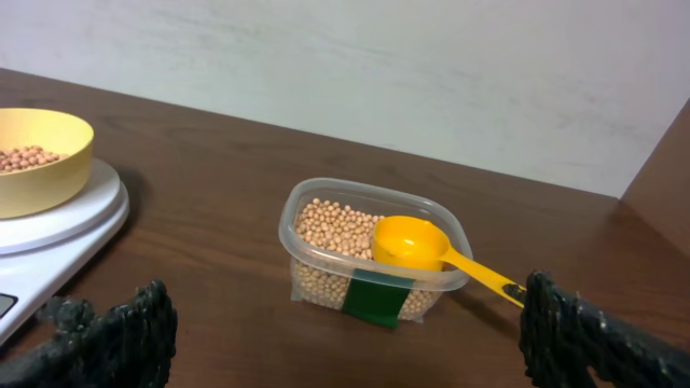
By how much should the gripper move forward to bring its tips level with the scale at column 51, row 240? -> 14.8 cm
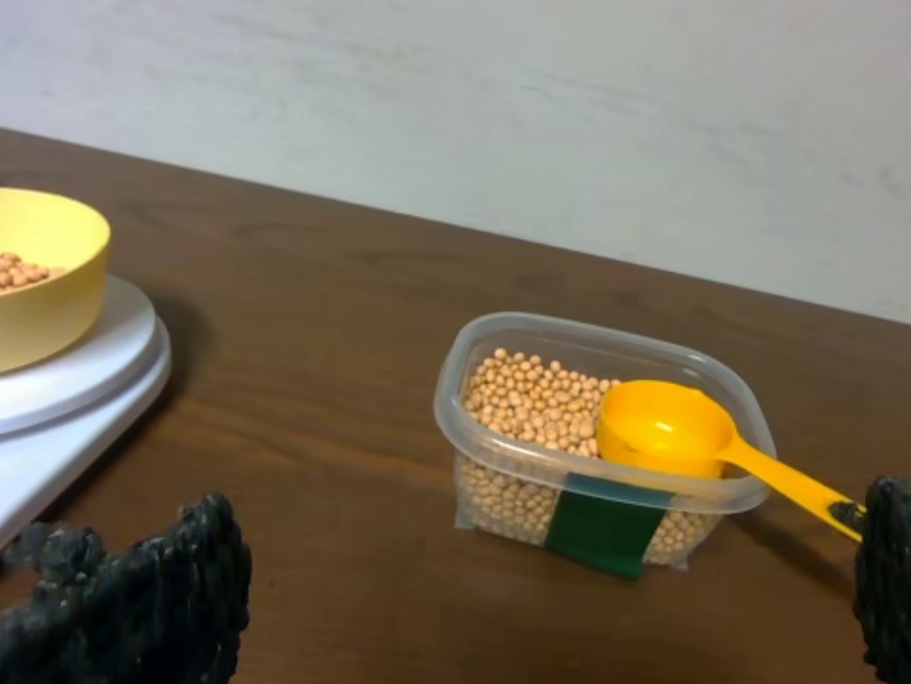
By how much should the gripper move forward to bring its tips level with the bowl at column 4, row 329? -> 15.5 cm
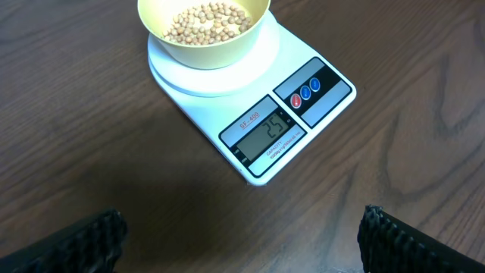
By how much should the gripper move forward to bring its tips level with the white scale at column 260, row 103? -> 16.3 cm
